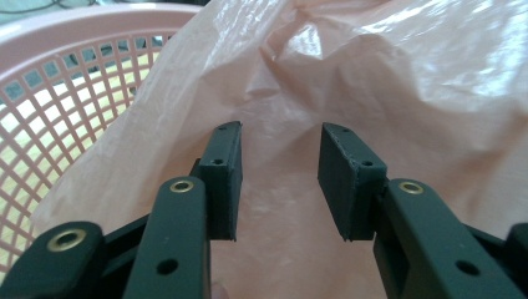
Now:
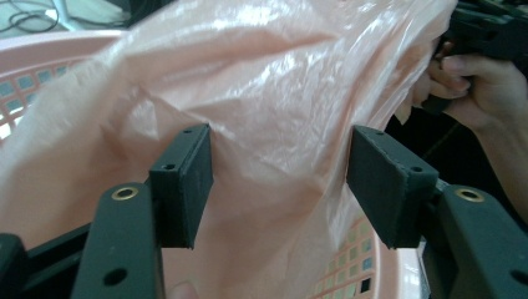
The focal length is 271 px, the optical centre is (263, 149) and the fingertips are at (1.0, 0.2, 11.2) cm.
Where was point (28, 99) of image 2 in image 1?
[106, 65]
